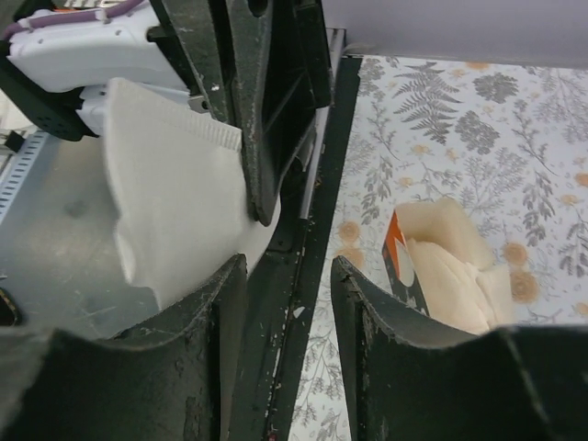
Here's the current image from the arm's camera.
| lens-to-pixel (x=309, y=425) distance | 0.390 m |
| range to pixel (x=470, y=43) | 0.582 m |
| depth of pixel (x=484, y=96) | 0.529 m |
